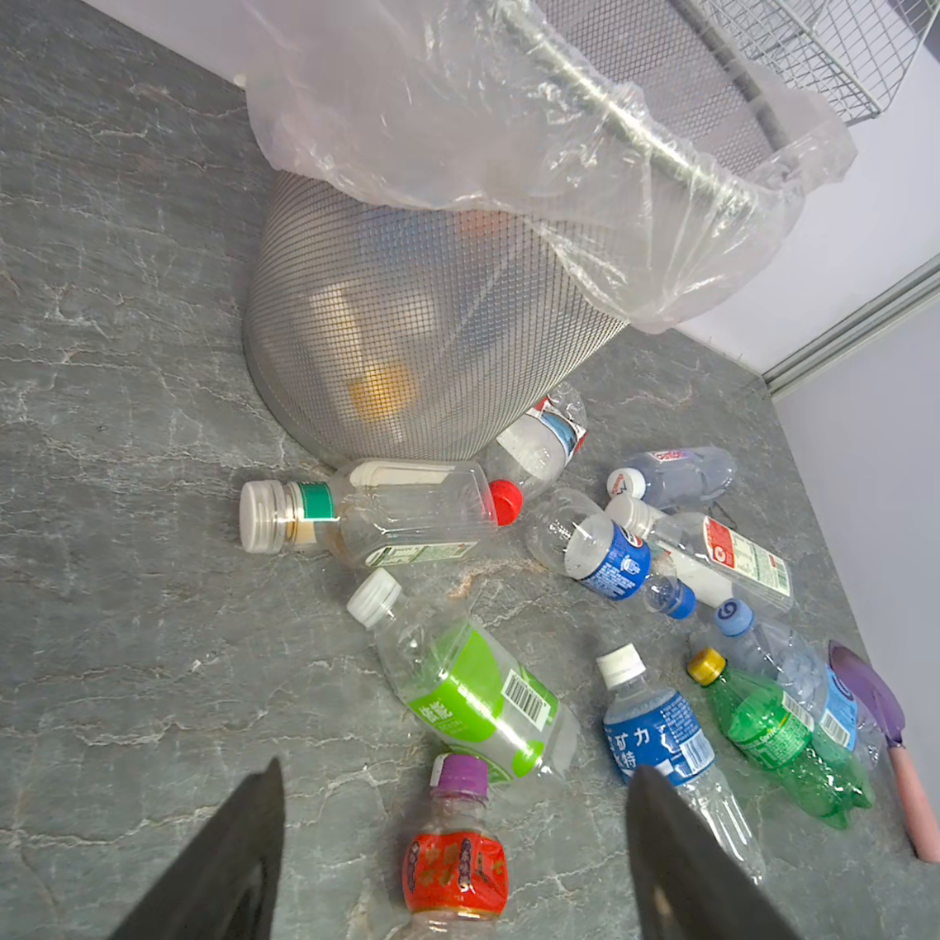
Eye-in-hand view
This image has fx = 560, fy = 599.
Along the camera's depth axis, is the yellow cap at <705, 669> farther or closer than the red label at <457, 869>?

Farther

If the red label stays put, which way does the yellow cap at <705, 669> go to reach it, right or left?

Left

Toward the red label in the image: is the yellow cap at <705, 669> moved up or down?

Down

